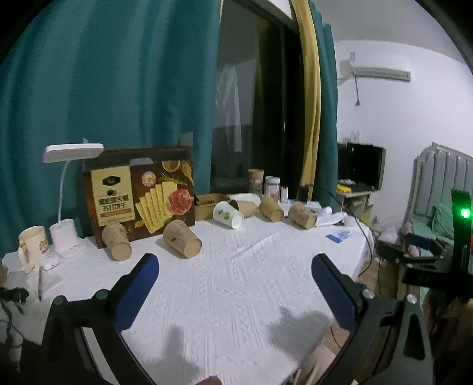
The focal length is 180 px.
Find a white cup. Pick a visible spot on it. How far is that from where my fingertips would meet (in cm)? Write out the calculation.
Where the fingertips would meet: at (233, 249), depth ≈ 13.1 cm
White cup: at (225, 214), depth ≈ 58.5 cm
Ahead = object depth − fingertip depth = 58.5 − 13.1 = 45.4 cm
Right of the fingertips ≈ -2.7 cm
Down from the fingertips ≈ 0.5 cm
Total distance = √(ahead² + right² + down²) = √(45.4² + (-2.7)² + 0.5²) = 45.5 cm
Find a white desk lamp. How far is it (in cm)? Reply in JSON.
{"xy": [87, 151], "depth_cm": 29.5}
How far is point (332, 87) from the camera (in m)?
1.01
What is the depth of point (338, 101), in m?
1.81
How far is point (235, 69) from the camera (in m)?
1.30
